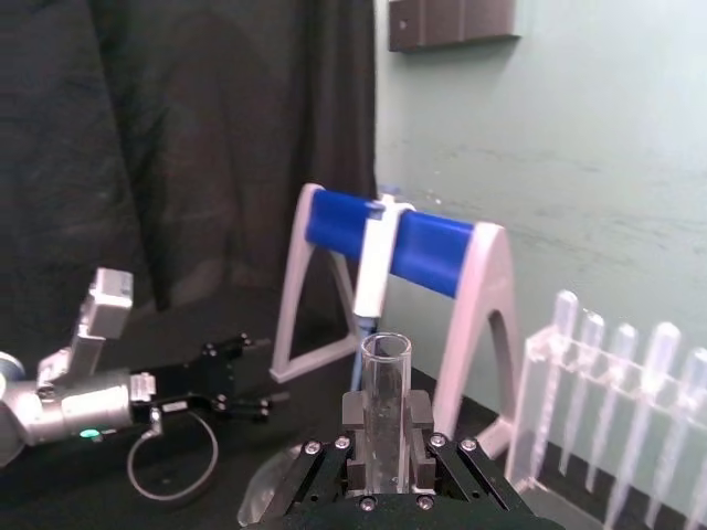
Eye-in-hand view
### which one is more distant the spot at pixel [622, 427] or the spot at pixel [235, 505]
The spot at pixel [622, 427].

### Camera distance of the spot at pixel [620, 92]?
61.4 centimeters.

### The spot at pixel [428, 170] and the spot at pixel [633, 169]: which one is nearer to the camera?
The spot at pixel [633, 169].

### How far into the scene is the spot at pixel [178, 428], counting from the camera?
53.3 centimeters.

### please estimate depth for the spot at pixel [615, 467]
74.2 centimeters.

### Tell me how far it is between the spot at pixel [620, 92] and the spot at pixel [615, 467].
61.4 centimeters.

